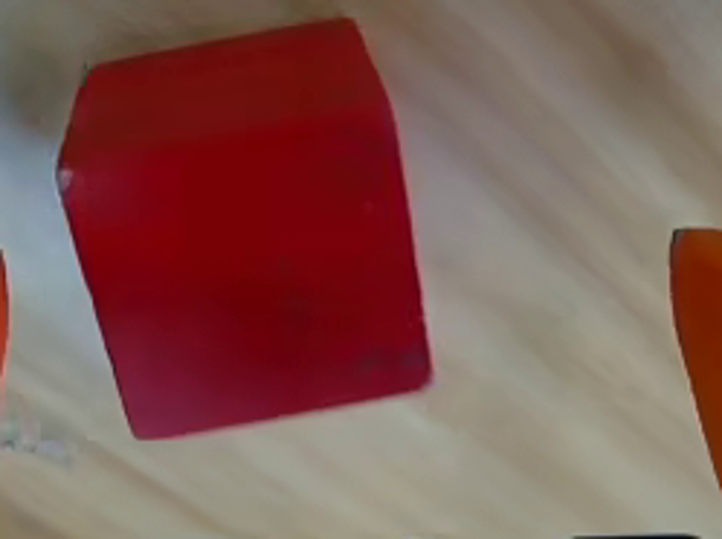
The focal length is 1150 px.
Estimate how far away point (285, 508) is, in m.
0.207
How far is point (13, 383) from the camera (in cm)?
19.2
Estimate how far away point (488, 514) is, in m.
0.210
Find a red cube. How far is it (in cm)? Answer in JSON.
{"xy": [230, 166], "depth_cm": 13.3}
